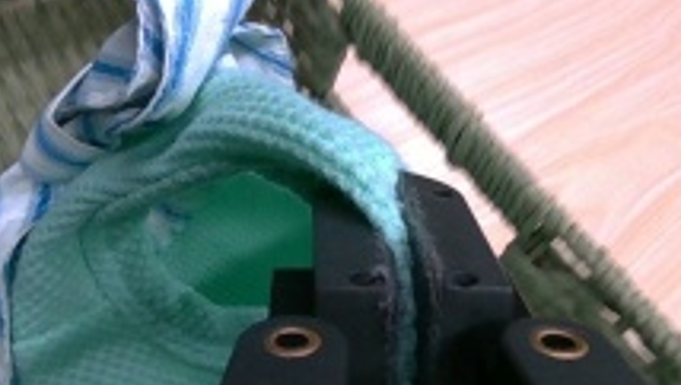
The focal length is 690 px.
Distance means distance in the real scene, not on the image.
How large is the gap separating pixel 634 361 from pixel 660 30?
0.32 m

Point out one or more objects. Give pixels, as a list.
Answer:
- green cloth (173, 284)

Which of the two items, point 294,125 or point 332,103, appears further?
point 332,103

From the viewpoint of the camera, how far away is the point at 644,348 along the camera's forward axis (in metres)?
0.18

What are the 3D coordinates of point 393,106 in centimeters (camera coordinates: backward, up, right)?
(-34.5, 4.3, 2.6)

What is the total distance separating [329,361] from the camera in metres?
0.07

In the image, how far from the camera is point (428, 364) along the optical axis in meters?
0.08

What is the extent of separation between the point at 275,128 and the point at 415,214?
0.02 metres

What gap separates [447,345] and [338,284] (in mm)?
14

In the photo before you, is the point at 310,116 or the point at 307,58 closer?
the point at 310,116

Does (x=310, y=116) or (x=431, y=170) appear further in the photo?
(x=431, y=170)

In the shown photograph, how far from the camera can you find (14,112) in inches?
11.32

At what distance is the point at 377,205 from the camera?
97 millimetres

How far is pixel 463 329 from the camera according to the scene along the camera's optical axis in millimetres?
80

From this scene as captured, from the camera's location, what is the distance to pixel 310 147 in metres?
0.10

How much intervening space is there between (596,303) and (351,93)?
19.0 centimetres

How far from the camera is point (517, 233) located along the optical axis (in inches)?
7.56

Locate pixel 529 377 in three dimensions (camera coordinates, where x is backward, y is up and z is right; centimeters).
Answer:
(-6.7, -1.8, 1.8)
